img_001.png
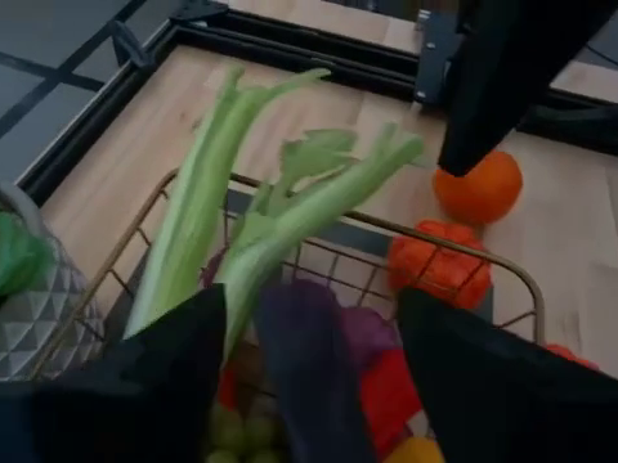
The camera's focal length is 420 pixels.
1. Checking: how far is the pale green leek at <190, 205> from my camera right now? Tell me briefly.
Close to 211 millimetres.
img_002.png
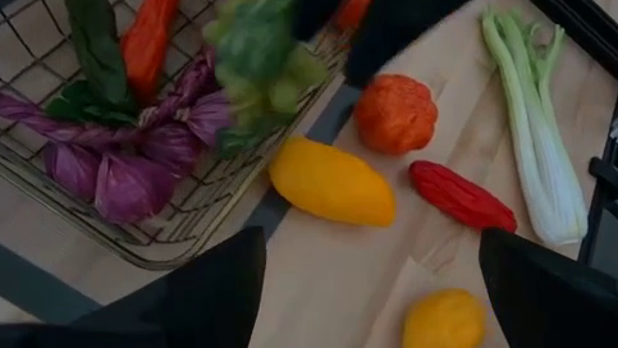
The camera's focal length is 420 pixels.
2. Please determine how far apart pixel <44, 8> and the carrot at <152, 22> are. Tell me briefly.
About 94 millimetres apart.
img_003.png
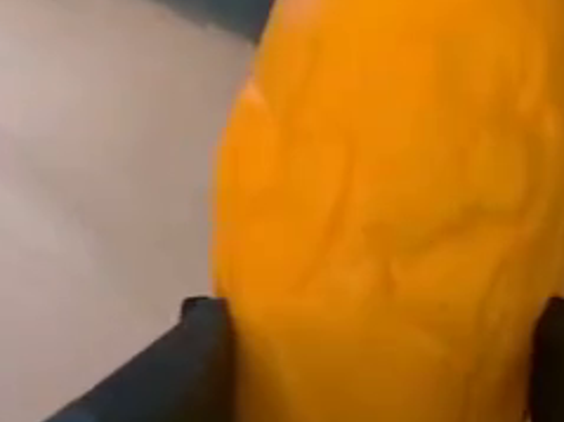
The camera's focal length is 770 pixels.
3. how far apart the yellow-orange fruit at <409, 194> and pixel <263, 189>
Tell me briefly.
Around 19 millimetres, point to point.
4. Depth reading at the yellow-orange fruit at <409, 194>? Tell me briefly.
Estimated at 95 millimetres.
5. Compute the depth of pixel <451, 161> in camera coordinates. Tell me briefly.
Around 95 millimetres.
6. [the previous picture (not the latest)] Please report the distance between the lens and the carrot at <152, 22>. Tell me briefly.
I'd estimate 329 millimetres.
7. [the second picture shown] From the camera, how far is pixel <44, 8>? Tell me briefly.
Around 347 millimetres.
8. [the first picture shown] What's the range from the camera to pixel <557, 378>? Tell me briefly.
63 millimetres, roughly.
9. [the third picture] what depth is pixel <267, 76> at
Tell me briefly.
I'd say 107 millimetres.
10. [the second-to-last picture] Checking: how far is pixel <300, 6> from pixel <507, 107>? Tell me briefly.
Roughly 378 millimetres.
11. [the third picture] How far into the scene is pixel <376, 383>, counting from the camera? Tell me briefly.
Roughly 96 millimetres.
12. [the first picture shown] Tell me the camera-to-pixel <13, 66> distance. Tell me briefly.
It's about 1841 millimetres away.
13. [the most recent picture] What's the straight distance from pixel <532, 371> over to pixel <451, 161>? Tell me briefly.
Roughly 30 millimetres.
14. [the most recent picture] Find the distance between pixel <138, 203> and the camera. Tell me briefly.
It's about 172 millimetres away.
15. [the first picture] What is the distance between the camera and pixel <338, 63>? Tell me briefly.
Estimated at 529 millimetres.
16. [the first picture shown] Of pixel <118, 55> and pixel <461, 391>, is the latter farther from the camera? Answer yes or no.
no
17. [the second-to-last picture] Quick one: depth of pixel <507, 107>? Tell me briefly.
Depth: 492 millimetres.
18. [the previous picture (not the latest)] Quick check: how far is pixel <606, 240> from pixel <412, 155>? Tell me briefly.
Approximately 1750 millimetres.
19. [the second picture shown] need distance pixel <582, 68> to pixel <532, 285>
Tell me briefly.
It's about 631 millimetres.
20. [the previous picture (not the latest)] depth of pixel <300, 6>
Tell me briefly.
Looks like 208 millimetres.
